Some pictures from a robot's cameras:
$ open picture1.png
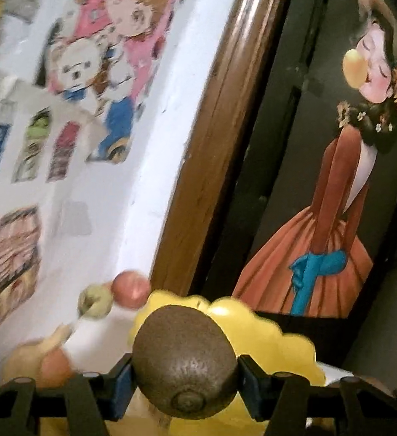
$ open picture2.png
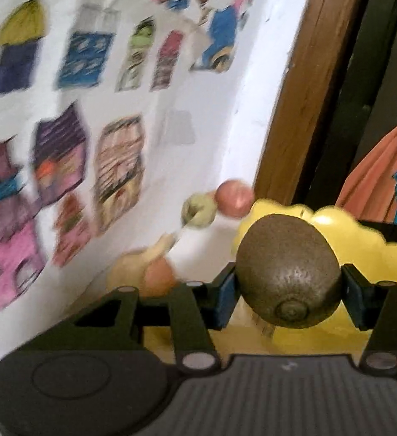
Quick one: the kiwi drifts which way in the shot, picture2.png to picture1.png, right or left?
Left
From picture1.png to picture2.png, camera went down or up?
Down
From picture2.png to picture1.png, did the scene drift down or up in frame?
Down
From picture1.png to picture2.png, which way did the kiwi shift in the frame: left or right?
Right
